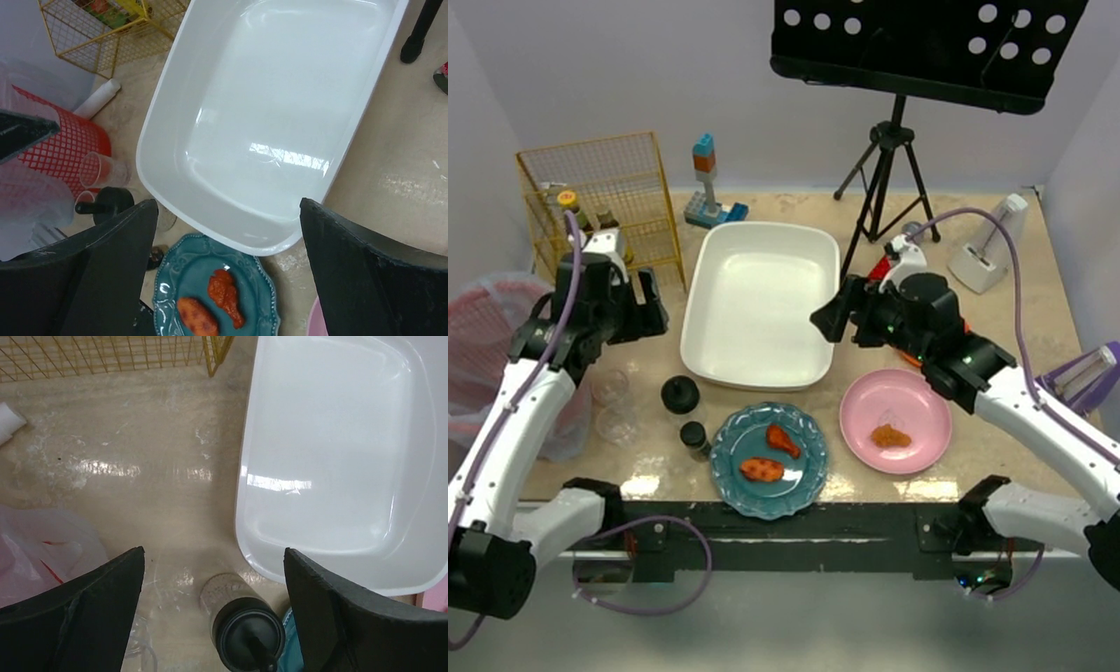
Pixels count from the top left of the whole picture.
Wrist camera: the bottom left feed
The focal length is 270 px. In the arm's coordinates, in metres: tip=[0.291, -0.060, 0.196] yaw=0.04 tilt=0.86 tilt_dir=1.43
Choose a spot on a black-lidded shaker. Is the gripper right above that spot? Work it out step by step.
Black-lidded shaker: at (244, 623)
Where the gripper would land: (188, 527)
Offset right in the picture: about 0.038 m
Offset up in the picture: about -0.074 m
Picture right, in the arm's axes = (cos(yaw), sin(yaw)) = (cos(0.04), sin(0.04)) = (0.999, 0.040)
Picture up, in the arm's axes = (-sin(yaw), cos(yaw)) = (-0.040, 0.999)
Move = offset right * picture right + offset up * picture up = 0.038 * (0.999, 0.040) + (-0.074) * (-0.040, 0.999) = (0.041, -0.072) m
New position = tip + move = (0.291, -0.060) + (0.041, -0.072) = (0.332, -0.132) m
Length of the move = sqrt(0.041^2 + (-0.072)^2) = 0.083 m
Lined up (within 0.02 m)? 0.083 >= 0.02, so no
